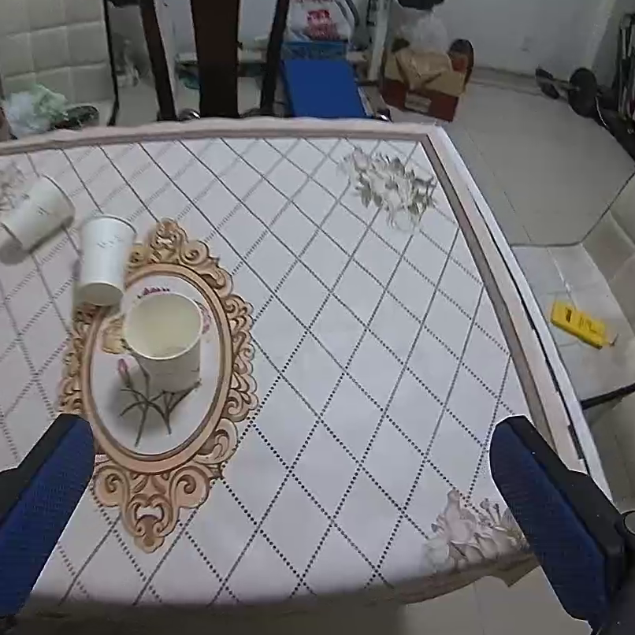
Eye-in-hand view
Work out how far the white paper cup @ x=108, y=238 is from the camera's viewpoint. Roughly is fine.

That's 520 mm.

Measure the white paper cup @ x=108, y=238 for me, longest side. Roughly is fine.

It comes to about 105 mm.

